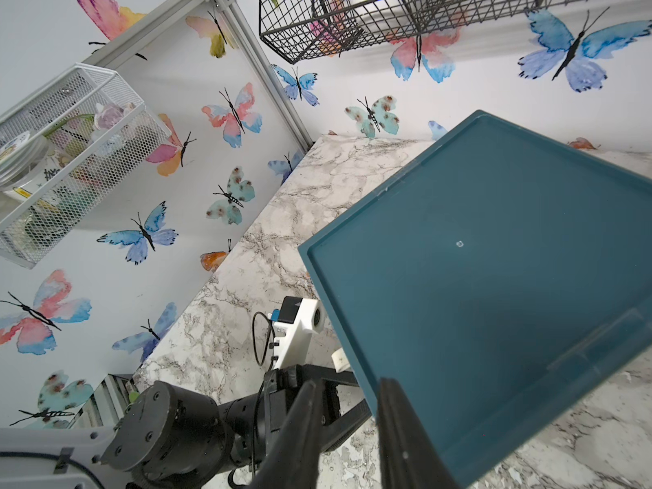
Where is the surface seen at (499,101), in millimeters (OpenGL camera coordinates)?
(294, 225, -441)

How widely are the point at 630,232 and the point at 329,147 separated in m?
0.677

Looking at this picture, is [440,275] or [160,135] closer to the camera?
[440,275]

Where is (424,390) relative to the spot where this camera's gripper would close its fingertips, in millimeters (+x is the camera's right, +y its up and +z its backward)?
(48, -24, -52)

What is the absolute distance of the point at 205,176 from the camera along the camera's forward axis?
0.703m

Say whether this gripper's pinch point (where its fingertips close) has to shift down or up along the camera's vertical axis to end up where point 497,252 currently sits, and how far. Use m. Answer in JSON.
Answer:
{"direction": "up", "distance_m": 0.045}

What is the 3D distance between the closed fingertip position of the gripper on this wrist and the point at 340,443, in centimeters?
17.8

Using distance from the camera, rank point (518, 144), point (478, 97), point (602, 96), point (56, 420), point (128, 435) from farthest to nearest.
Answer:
point (56, 420) → point (478, 97) → point (602, 96) → point (128, 435) → point (518, 144)

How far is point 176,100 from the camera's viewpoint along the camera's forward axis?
62.4 centimetres

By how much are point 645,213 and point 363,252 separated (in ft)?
0.545

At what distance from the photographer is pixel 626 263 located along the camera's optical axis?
5.16 inches

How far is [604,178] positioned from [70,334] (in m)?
0.834

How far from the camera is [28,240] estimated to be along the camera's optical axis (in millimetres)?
389

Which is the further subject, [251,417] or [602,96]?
[602,96]

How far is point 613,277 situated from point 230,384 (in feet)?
1.694

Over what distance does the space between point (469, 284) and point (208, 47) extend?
2.416 ft

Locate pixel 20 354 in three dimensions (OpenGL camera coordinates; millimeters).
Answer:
(-561, -189, -542)

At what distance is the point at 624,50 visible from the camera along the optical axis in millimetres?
312

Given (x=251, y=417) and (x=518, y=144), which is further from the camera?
(x=251, y=417)

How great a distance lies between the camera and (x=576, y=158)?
0.563 ft

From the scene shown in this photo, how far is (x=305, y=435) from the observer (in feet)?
0.225

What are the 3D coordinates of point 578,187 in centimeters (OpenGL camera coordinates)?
(16.0, 3.4, -16.2)

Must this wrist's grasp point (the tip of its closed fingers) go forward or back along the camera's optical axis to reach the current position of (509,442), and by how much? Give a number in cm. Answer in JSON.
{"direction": "forward", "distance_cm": 2.5}

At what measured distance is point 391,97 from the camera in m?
0.568

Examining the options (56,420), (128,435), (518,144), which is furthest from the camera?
(56,420)

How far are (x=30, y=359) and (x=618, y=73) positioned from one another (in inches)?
41.13

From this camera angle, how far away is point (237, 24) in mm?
644
